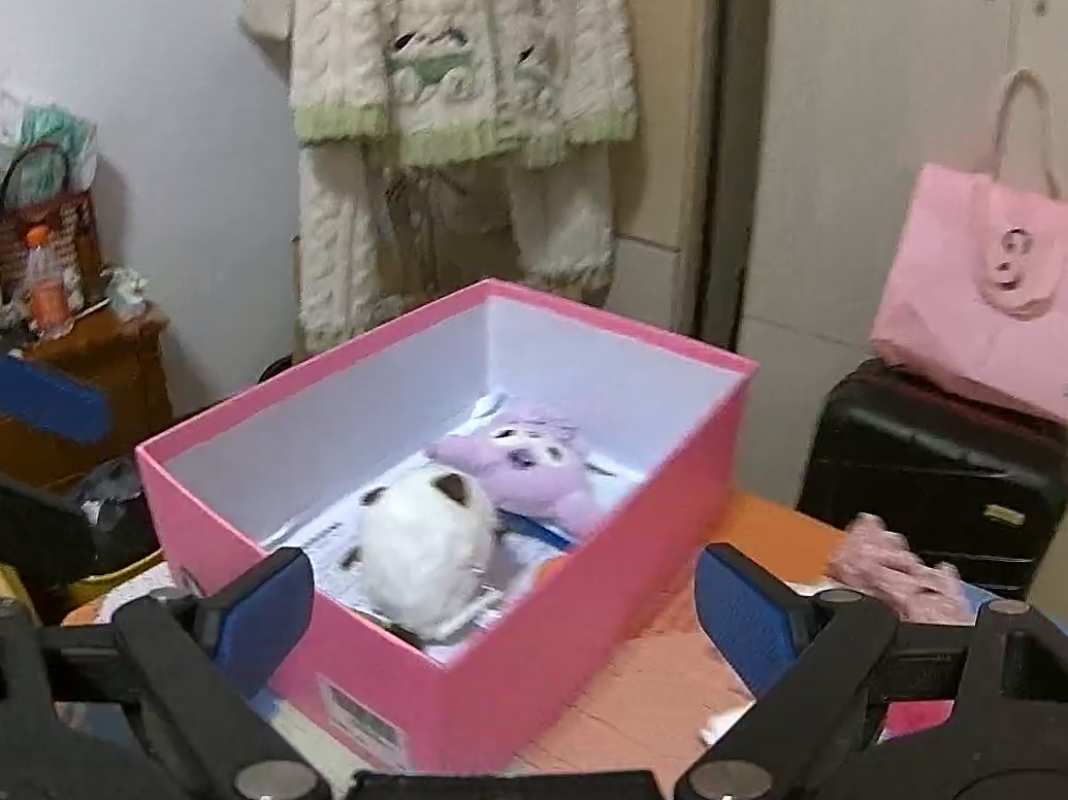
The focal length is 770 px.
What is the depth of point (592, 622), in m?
0.349
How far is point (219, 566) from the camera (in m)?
0.326
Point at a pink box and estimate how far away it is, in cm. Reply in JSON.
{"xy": [268, 457], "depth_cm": 42.7}
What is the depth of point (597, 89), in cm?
114.6
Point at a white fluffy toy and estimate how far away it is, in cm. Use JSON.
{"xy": [429, 527], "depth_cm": 37.7}
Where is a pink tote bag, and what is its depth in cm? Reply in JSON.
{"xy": [1008, 290], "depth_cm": 79.4}
